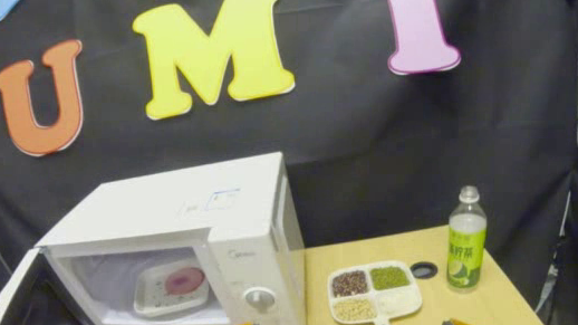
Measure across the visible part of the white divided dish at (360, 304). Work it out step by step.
Actual size ~ 16.5 cm
Edges: (329, 307), (420, 290)
Apparent size = sqrt((420 - 329)**2 + (307 - 290)**2) = 93 px
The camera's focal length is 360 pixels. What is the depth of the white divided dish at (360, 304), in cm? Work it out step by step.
Distance from the camera = focal length * actual size / apparent size = 360 * 16.5 / 93 = 63.9 cm
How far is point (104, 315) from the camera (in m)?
0.537
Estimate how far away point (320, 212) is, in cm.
89.7
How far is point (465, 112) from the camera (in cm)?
80.4
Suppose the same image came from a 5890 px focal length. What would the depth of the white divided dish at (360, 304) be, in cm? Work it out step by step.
Distance from the camera = focal length * actual size / apparent size = 5890 * 16.5 / 93 = 1045.0 cm
